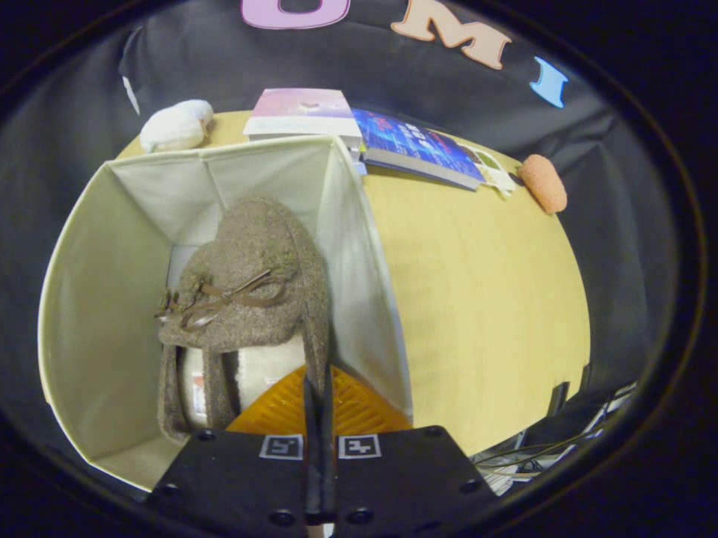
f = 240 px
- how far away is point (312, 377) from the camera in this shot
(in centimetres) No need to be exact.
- 12 centimetres
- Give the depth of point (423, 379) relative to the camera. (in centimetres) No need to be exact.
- 26 centimetres
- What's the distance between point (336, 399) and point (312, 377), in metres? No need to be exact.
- 0.02 metres
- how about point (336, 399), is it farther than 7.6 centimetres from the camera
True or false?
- true
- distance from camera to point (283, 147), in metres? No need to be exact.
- 0.14 metres
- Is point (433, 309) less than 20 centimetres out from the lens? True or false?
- false
